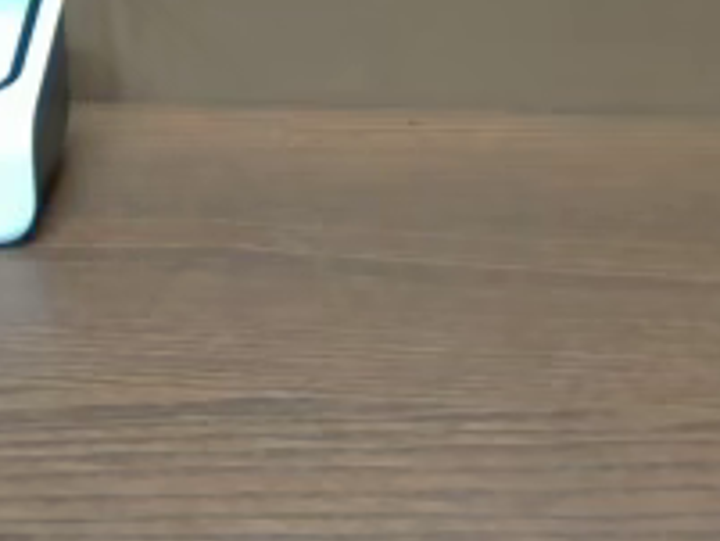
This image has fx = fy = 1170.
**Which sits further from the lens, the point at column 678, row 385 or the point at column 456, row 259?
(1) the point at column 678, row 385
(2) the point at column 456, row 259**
2

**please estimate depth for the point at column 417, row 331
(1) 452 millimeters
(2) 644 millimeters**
1

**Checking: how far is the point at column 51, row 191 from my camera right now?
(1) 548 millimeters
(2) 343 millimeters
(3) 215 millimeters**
1

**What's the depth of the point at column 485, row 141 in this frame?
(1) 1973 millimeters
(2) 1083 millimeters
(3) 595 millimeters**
3

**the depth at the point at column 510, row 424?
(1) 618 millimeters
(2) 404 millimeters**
2

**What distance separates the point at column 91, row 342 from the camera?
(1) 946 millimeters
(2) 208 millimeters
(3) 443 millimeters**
3

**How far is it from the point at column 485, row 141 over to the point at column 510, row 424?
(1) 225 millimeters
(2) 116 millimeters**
1

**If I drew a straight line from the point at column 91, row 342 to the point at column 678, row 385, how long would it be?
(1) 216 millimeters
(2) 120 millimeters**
1

